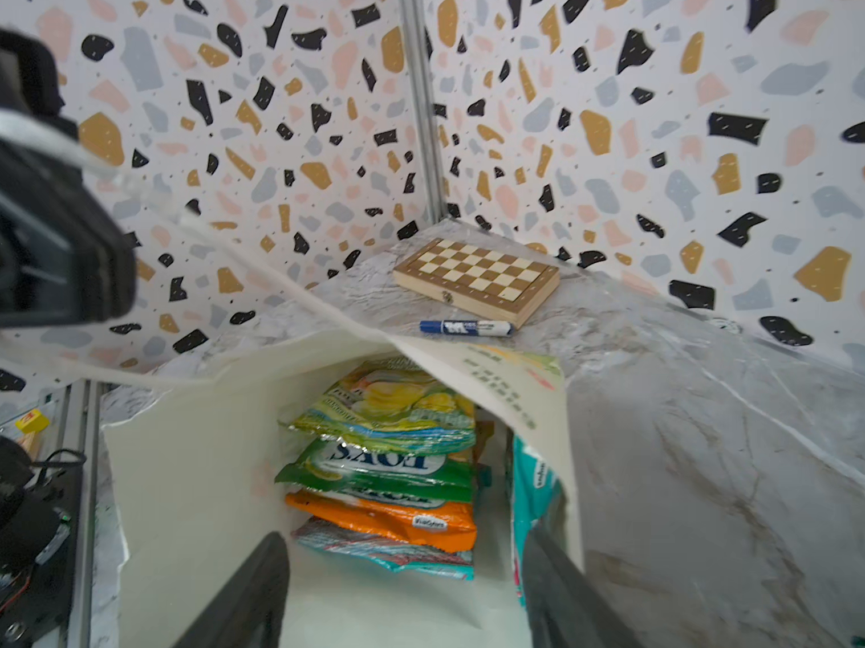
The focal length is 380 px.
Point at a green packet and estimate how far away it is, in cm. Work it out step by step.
Position in the image: (332, 465)
Edge pixels: (289, 463), (472, 476)
Size in pixels = √((472 − 289)² + (476 − 463)²) = 183 px
True size ≈ 13.2 cm
Distance = focal length × true size / size in pixels = 380 × 13.2 / 183 = 27.4 cm
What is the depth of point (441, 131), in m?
0.780
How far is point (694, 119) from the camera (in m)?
0.429
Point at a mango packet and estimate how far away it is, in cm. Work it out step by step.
Position in the image: (442, 527)
Edge pixels: (312, 514), (475, 529)
Size in pixels = √((475 − 312)² + (529 − 514)²) = 164 px
True size ≈ 11.2 cm
Distance = focal length × true size / size in pixels = 380 × 11.2 / 164 = 26.0 cm
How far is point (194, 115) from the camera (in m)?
0.591
